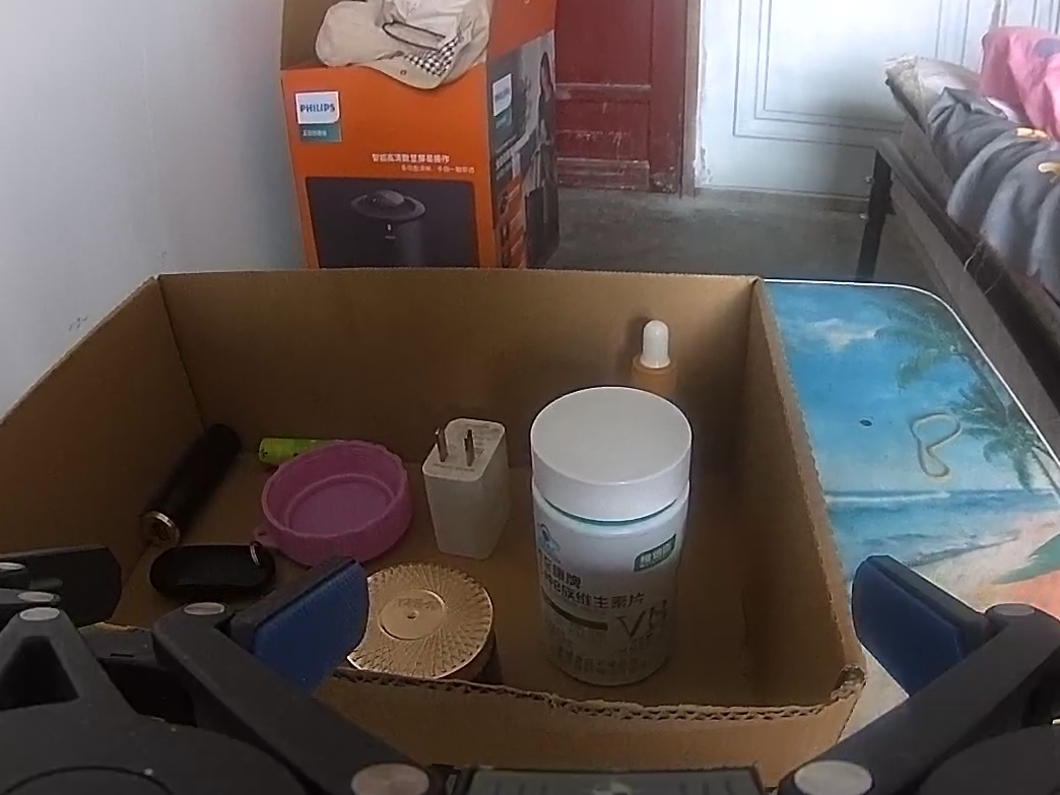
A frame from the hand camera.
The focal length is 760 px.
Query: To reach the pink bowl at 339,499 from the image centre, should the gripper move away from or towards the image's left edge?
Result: Towards.
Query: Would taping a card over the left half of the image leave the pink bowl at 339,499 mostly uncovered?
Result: No.
